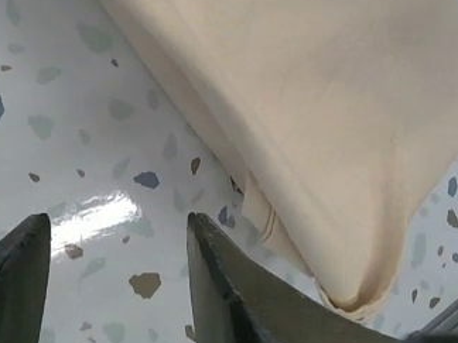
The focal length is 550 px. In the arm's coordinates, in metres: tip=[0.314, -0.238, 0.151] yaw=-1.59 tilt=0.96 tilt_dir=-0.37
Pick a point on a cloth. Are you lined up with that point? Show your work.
Cloth: pixel (308, 23)
Going straight down, the gripper lands at: (4, 189)
Gap right in the image ≈ 0.131 m
Gap up in the image ≈ 0.084 m
Image right, in the arm's axes = (cos(yaw), sin(yaw)) = (cos(-1.59), sin(-1.59)) = (-0.019, -1.000)
Image up, in the arm's axes = (-sin(yaw), cos(yaw)) = (1.000, -0.019)
Move = gap right · image right + gap up · image up = 0.131 · (-0.019, -1.000) + 0.084 · (1.000, -0.019) = (0.082, -0.133) m
New position = tip + move = (0.314, -0.238) + (0.082, -0.133) = (0.396, -0.371) m
Distance to move = √(0.082² + (-0.133)²) = 0.156 m
Lined up (within 0.02 m)? 0.156 ≥ 0.02, so no
